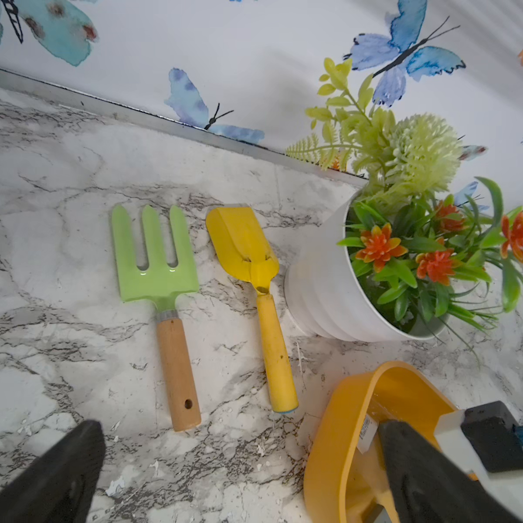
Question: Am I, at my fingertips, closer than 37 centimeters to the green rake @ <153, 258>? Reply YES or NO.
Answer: YES.

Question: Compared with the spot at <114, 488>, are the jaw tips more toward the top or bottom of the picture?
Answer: Top.

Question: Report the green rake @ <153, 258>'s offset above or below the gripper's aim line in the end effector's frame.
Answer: Down by 2.9 centimeters.

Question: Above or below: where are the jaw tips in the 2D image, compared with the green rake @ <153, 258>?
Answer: Below.

